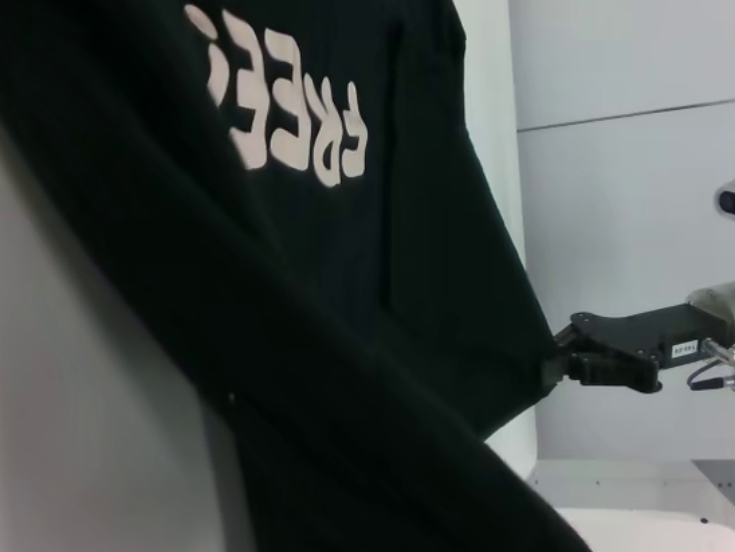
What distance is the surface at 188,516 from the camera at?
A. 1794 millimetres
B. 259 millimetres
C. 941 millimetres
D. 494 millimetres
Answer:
B. 259 millimetres
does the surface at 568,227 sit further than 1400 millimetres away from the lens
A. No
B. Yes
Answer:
A. No
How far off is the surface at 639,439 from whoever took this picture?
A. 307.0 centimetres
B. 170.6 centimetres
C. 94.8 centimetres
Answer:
C. 94.8 centimetres
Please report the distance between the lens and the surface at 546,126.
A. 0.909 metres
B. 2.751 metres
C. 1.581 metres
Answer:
A. 0.909 metres
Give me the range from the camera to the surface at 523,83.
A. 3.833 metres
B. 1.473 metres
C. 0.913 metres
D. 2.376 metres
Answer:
C. 0.913 metres
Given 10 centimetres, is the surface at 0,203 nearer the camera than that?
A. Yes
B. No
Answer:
B. No
